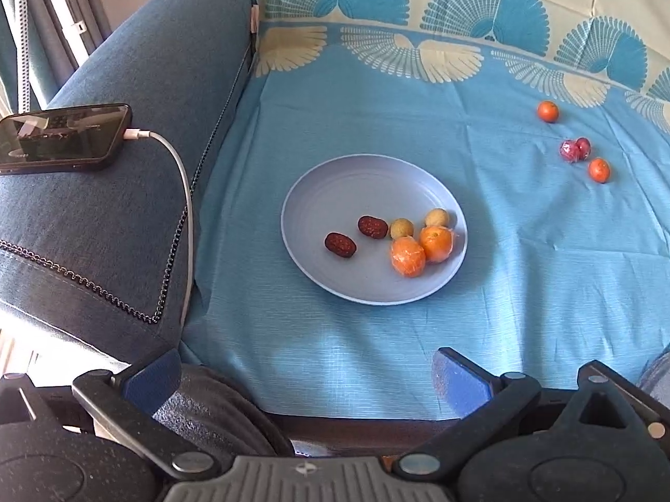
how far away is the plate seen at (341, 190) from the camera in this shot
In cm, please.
43.8
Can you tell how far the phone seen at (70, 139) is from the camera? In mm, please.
280
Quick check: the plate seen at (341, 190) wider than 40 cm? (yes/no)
no
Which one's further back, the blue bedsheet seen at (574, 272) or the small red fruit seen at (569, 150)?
small red fruit
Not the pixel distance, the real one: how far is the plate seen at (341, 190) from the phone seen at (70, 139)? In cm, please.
29.3
